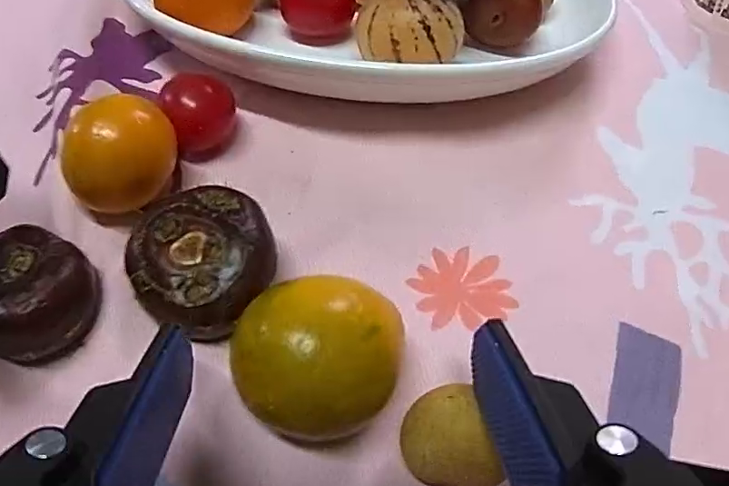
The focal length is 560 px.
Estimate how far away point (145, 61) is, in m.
0.232
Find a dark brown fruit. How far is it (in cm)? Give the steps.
Position in the image: (202, 250)
Edge pixels: (152, 316), (248, 197)
Apparent size = sqrt((248 - 152)^2 + (316 - 197)^2) = 153 px
True size: about 4.2 cm
Distance = focal length * true size / apparent size = 560 * 4.2 / 153 = 15.4 cm
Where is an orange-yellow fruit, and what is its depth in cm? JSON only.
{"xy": [116, 152], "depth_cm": 15.3}
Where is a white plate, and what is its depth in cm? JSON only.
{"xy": [262, 54], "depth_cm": 18.1}
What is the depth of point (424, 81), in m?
0.182
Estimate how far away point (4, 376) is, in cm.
13.1
